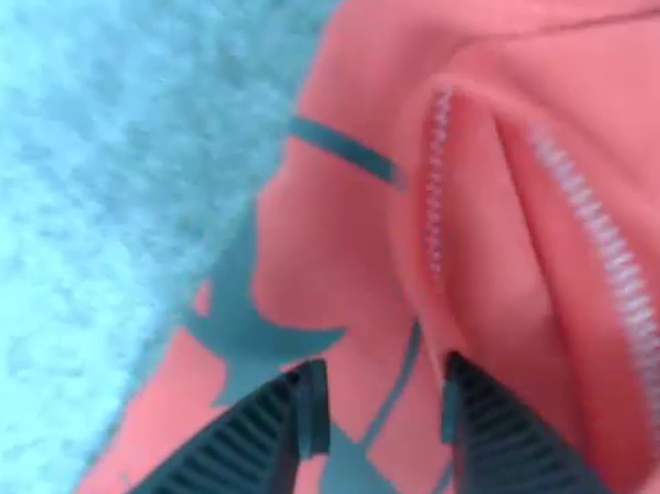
Query: How far off is the surface at (574, 392) from whoever took this picture?
Result: 13.9cm
Query: In this picture, how far from the camera is the red shirt located at (581, 149)?
Result: 12.8cm
Query: Find the real distance, not the image one, between the surface at (165, 413) and the surface at (617, 11).
Result: 13.5cm
Query: If you measured from the camera, how much farther would the surface at (165, 413) be than the surface at (533, 2)?
Result: 2.6cm
